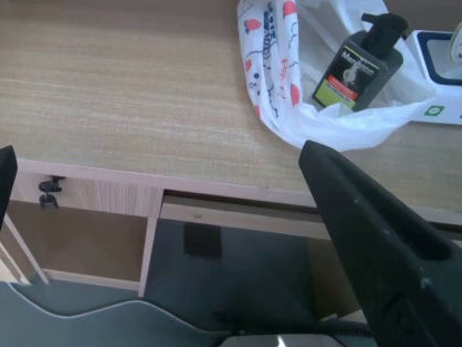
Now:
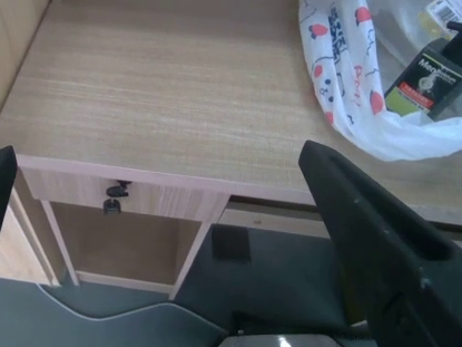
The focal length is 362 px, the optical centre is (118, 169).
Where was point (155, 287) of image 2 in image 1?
[122, 284]
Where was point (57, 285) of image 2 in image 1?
[26, 283]
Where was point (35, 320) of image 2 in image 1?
[3, 319]
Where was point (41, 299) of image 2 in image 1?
[12, 297]
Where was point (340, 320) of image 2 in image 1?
[309, 316]
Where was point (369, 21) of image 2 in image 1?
[293, 15]
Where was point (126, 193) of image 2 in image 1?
[59, 188]
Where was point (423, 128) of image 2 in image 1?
[336, 120]
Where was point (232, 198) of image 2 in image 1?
[165, 192]
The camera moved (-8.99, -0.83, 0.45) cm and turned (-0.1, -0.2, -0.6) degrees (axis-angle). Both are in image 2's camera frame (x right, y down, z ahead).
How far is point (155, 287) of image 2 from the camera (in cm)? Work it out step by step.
Match in image 1: (122, 284)
Lens distortion: small
Without the rotation = (122, 284) rotated by (0.1, 0.2, 0.6) degrees = (122, 283)
Shift in x = 122 − 155 = -33 px
Pixels from centre = 122 − 118 = 4 px
Depth = (focal length × move right − pixels from centre × move ahead) ÷ shift = (362 × (-8.99) − 4 × 0.45) ÷ (-33) = (-3254.38 − 1.8) ÷ (-33) = -3256.18 ÷ (-33) = 98.7 cm
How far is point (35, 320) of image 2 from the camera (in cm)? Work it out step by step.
Match in image 1: (3, 319)
Lens distortion: small
Without the rotation = (3, 319) rotated by (0.1, 0.2, 0.6) degrees = (3, 317)
Shift in x = 3 − 35 = -32 px
Pixels from centre = 3 − 118 = -115 px
Depth = (focal length × move right − pixels from centre × move ahead) ÷ shift = (362 × (-8.99) − (-115) × 0.45) ÷ (-32) = (-3254.38 − (-51.75)) ÷ (-32) = -3202.63 ÷ (-32) = 100.1 cm
